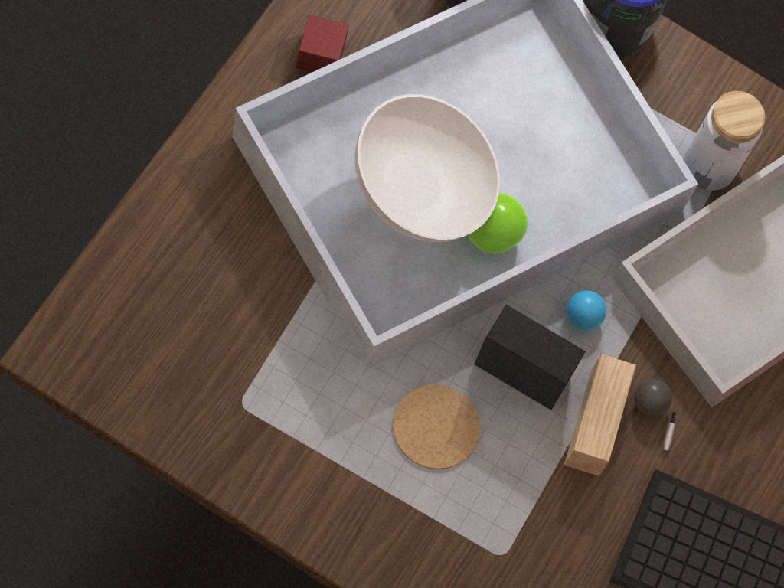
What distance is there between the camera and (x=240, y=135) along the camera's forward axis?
263.2 centimetres

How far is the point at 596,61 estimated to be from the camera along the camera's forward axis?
2.71m

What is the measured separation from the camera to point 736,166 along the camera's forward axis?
2650 millimetres

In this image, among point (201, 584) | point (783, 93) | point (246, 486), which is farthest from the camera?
point (201, 584)

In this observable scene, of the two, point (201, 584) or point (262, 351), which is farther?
point (201, 584)

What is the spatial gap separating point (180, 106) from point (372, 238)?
0.94 metres

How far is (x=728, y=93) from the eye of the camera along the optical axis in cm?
259.2

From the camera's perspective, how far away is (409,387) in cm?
259.3

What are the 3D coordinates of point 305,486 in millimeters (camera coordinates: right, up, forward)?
(-90, -199, 2543)

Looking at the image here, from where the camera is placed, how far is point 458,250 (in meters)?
2.65

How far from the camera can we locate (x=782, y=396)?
103.76 inches

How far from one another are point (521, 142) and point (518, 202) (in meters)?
0.11

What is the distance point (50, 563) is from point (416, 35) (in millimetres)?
1000

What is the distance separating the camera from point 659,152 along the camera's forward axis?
2663 millimetres

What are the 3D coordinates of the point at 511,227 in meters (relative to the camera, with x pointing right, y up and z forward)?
(0.127, 0.070, 2.599)

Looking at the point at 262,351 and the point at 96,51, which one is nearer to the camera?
the point at 262,351

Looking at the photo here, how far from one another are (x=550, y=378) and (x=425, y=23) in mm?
422
